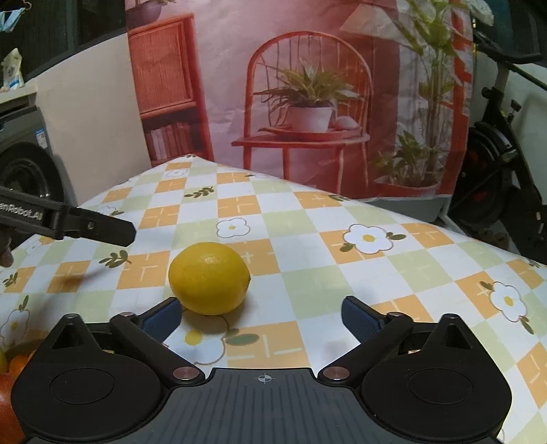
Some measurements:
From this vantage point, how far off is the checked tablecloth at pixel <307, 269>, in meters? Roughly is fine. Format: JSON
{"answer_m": 0.23}
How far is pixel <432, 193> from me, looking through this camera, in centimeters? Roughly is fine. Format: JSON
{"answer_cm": 91}
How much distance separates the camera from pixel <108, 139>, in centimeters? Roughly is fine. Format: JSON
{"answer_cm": 93}
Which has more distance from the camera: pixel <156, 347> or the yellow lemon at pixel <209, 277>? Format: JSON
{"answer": "yellow lemon at pixel <209, 277>"}
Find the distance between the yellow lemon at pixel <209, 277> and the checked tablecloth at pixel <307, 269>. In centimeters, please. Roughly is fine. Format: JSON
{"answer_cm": 10}
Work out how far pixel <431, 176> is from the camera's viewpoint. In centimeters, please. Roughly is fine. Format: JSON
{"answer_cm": 86}
